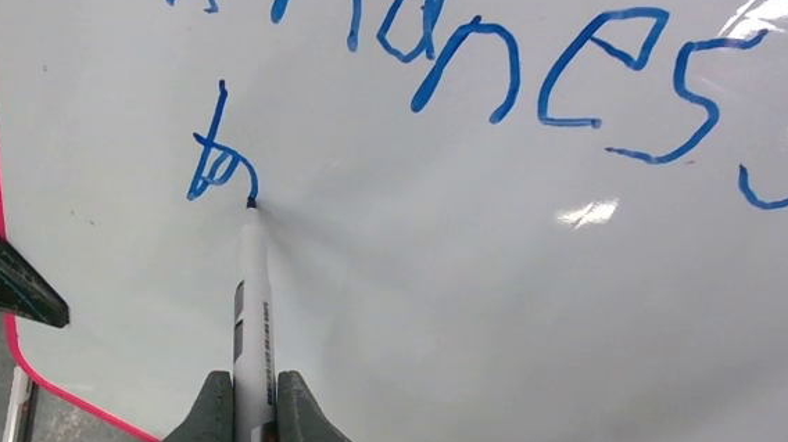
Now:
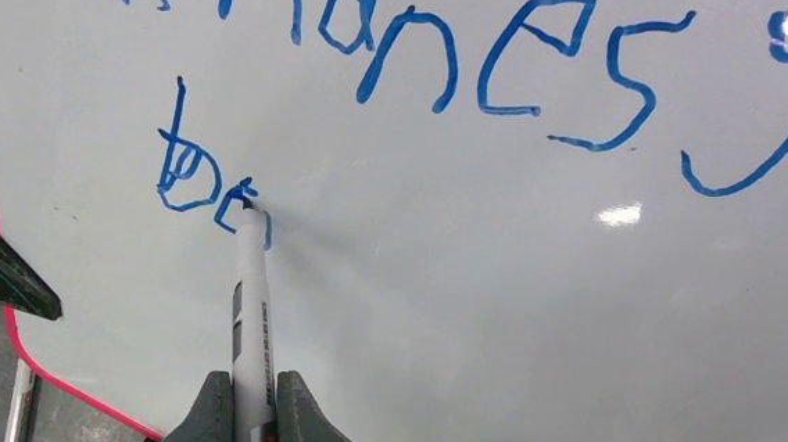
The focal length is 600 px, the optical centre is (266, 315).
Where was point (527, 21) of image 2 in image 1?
[596, 35]
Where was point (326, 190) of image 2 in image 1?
[369, 199]
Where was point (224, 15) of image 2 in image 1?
[276, 20]
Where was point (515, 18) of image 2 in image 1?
[584, 31]
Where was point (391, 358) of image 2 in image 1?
[421, 366]
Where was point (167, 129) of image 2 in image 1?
[203, 134]
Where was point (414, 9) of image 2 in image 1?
[480, 19]
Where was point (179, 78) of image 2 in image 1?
[222, 82]
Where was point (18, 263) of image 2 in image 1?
[26, 269]
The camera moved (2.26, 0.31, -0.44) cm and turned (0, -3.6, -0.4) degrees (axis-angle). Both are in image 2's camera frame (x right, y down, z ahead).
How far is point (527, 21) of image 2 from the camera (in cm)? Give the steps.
In image 1: (596, 35)
Lens distortion: small
Without the rotation = (596, 35) rotated by (0, 3.6, 0.4) degrees = (649, 27)
Disparity in x = 649 - 527 = 122 px
Pixels from centre = 649 - 266 = 383 px
Depth = (focal length * move right - pixels from centre * move ahead) / disparity = (600 * 2.26 - 383 * (-0.44)) / 122 = (1356 - (-168.52)) / 122 = 1524.52 / 122 = 12.5 cm
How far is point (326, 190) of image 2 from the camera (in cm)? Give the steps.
In image 1: (369, 199)
Lens distortion: small
Without the rotation = (369, 199) rotated by (0, 3.6, 0.4) degrees = (409, 198)
Disparity in x = 409 - 326 = 83 px
Pixels from centre = 409 - 266 = 143 px
Depth = (focal length * move right - pixels from centre * move ahead) / disparity = (600 * 2.26 - 143 * (-0.44)) / 83 = (1356 - (-62.92)) / 83 = 1418.92 / 83 = 17.1 cm
